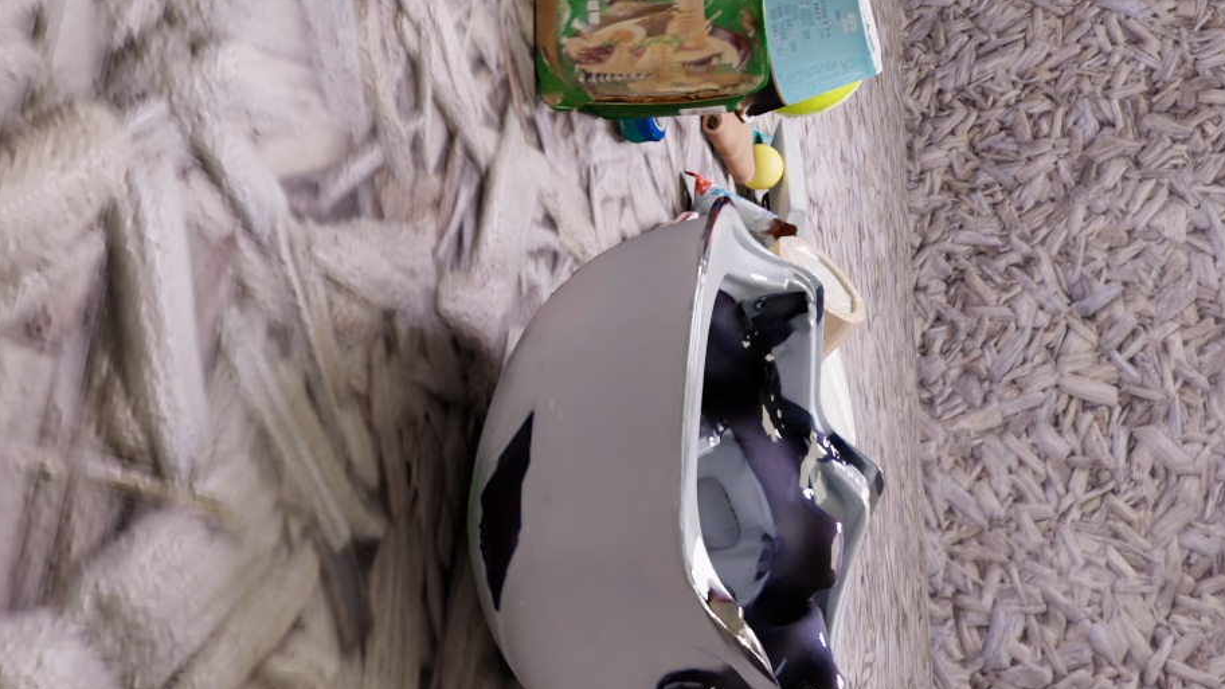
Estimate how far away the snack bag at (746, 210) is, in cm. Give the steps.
Edges: (681, 175), (797, 232)
True size ~ 9.3 cm
Size in the image = sqrt((797 - 681)**2 + (232 - 175)**2) = 129 px
Focal length ~ 1230 px
Distance = focal length * true size / size in the image = 1230 * 9.3 / 129 = 88.7 cm
